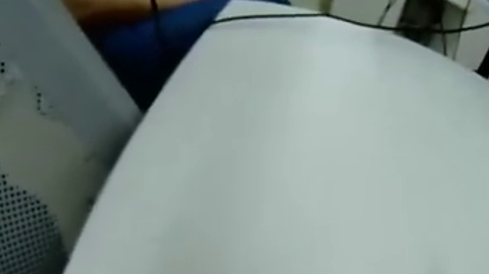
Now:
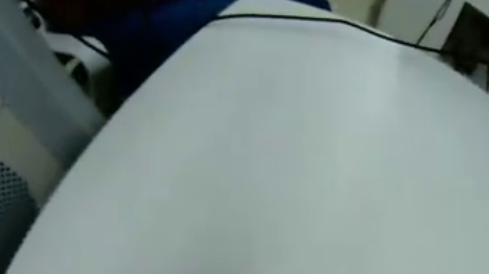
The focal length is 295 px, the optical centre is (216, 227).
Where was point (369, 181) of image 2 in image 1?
[375, 134]
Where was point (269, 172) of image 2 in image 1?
[298, 135]
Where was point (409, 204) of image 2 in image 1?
[409, 147]
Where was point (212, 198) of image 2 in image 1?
[259, 159]
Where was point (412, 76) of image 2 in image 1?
[384, 53]
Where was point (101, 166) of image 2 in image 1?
[148, 149]
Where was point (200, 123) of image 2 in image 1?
[229, 105]
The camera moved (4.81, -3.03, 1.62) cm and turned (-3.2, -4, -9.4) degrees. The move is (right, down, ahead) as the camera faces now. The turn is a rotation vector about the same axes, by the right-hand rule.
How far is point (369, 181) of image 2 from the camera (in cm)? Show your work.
Same point in image 1: (375, 134)
Lens distortion: too large to triangulate
Depth by eye ~ 15.6 cm
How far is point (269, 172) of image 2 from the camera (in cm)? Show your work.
Same point in image 1: (298, 135)
Lens distortion: too large to triangulate
Depth by eye ~ 16.0 cm
